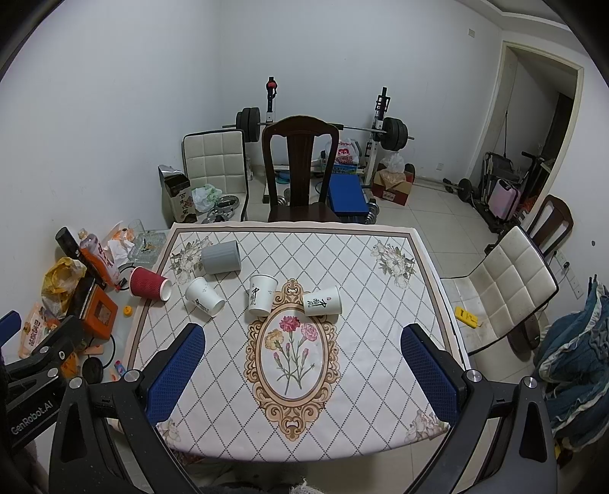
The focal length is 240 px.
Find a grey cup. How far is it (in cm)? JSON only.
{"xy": [220, 258], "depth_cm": 60.9}
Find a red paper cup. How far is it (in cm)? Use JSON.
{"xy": [147, 284], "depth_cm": 53.8}
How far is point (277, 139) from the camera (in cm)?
217.8
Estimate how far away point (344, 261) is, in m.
0.71
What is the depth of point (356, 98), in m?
1.84
